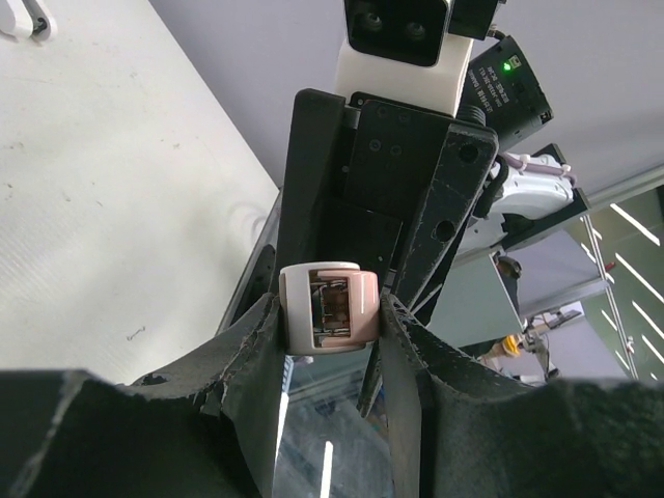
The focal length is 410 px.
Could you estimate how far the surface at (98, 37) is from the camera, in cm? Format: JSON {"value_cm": 45.6}
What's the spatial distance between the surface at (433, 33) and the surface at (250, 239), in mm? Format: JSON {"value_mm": 452}
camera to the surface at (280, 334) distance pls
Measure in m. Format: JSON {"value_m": 0.124}
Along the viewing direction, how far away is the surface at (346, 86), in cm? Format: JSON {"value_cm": 18.5}
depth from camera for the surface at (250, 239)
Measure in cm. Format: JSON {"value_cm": 57.9}
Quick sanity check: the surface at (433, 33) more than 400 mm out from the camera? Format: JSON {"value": false}
